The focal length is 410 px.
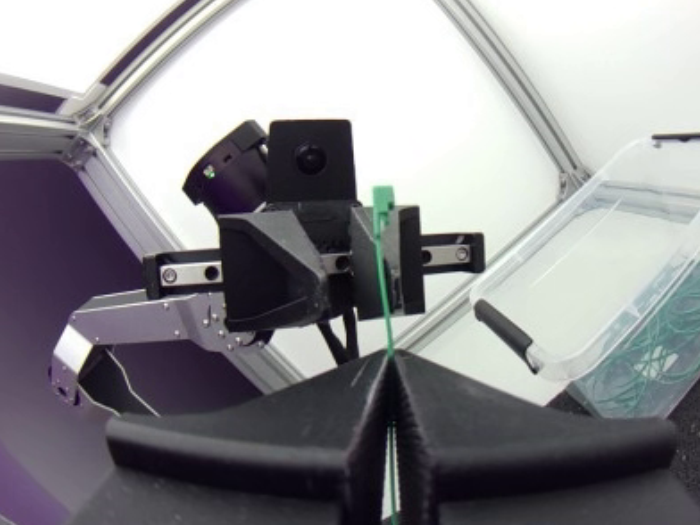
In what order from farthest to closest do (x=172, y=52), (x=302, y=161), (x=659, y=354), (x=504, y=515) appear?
(x=172, y=52) > (x=659, y=354) > (x=302, y=161) > (x=504, y=515)

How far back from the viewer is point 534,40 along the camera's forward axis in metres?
0.56

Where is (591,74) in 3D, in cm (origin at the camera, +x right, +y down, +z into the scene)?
(37.0, -29.5, 50.0)

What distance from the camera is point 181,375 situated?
3.839ft

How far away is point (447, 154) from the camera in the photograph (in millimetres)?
738

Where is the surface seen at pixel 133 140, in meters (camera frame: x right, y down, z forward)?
(-0.435, -0.235, 0.697)

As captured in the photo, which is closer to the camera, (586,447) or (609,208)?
(586,447)

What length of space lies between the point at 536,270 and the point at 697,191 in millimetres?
209

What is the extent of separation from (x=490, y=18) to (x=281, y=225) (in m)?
0.71

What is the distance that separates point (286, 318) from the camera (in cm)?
15.8

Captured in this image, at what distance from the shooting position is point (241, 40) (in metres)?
0.67

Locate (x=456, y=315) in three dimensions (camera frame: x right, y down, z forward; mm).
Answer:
(206, 104, 772)

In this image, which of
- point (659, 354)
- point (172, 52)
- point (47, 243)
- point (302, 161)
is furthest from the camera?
point (47, 243)

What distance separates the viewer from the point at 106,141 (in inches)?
26.60

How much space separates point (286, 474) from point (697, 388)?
1.371 ft

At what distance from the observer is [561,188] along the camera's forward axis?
75.1cm

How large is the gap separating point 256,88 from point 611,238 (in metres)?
0.64

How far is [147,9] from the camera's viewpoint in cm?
60.0

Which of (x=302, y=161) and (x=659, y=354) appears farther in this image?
(x=659, y=354)

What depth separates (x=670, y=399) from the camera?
274 mm

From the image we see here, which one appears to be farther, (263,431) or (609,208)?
(609,208)

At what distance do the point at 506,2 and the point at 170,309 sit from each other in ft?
2.20

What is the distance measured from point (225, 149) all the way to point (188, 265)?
122 millimetres
